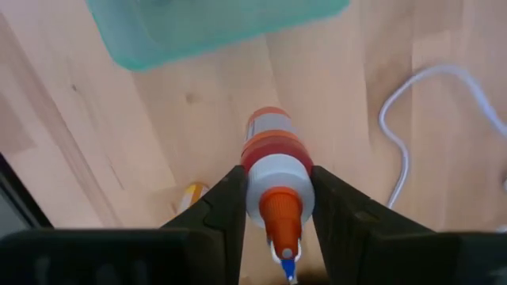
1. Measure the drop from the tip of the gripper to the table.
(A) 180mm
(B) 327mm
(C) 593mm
(A) 180mm
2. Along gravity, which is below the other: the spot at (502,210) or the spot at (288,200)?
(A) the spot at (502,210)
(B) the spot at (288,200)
(A) the spot at (502,210)
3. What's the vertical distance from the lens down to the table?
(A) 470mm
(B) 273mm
(B) 273mm
